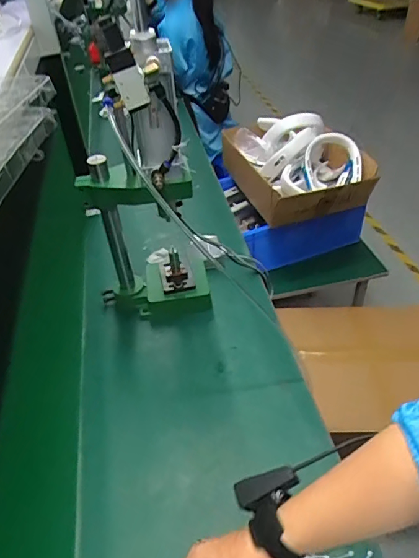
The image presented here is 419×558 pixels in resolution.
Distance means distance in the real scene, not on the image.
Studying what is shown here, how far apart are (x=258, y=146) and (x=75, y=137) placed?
1.949ft

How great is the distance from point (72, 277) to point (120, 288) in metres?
0.182

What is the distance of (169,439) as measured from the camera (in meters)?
0.705

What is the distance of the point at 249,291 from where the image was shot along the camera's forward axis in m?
0.939

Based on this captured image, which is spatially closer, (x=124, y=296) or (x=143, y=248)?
(x=124, y=296)

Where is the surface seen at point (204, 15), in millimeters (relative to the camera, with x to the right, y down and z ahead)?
(-21, -1204, 2019)

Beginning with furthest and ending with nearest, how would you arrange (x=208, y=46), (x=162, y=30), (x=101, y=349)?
(x=208, y=46) → (x=162, y=30) → (x=101, y=349)

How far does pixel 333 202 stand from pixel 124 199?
0.710 metres

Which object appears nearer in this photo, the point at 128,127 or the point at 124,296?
the point at 128,127

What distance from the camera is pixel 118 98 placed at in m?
0.623

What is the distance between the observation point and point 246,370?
79.5cm

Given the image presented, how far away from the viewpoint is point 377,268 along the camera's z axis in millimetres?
1398

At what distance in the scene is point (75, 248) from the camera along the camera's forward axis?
1074mm

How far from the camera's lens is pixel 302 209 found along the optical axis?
123.5cm

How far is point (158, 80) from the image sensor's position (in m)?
0.633

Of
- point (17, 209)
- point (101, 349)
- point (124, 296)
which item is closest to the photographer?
point (101, 349)

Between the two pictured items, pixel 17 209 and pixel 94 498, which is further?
pixel 17 209

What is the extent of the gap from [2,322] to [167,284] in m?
0.674

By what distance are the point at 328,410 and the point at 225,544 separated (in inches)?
25.31

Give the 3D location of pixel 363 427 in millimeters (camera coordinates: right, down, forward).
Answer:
(354, 342, 1008)

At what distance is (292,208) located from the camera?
1223 mm

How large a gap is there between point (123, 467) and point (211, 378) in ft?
0.690

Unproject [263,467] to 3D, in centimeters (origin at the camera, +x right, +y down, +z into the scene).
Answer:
(8.1, 28.2, 65.6)
